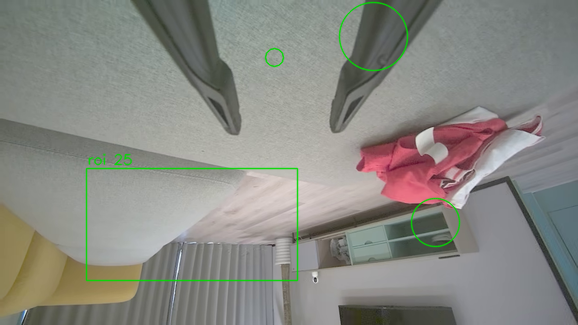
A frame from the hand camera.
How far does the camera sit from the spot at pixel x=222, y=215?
2.08 m
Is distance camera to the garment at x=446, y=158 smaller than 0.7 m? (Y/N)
Y
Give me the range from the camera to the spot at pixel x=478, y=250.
1.72 m
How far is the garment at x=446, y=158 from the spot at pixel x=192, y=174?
0.47 m
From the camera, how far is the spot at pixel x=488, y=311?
1.55 m
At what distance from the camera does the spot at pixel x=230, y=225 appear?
2.46 m
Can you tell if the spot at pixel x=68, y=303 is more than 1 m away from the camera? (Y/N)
Y
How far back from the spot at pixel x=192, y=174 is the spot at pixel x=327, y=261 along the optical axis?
2.18 m
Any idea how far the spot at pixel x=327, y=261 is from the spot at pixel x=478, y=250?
1.52 m
